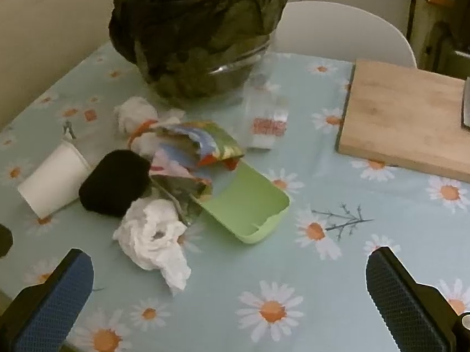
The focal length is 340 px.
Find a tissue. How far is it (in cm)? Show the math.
Location: (150, 229)
Edge pixels: (140, 267), (179, 220)
Size in the image = sqrt((179 - 140)**2 + (267 - 220)**2) = 61 px
Physical size ~ 6.2 cm
Depth = focal length * physical size / size in the image = 340 * 6.2 / 61 = 34.6 cm
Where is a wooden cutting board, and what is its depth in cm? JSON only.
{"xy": [402, 115], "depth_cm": 43.8}
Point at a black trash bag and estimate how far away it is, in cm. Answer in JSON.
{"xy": [193, 28], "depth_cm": 39.6}
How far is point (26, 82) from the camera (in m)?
0.628
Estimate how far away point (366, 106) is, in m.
0.459
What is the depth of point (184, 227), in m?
0.343
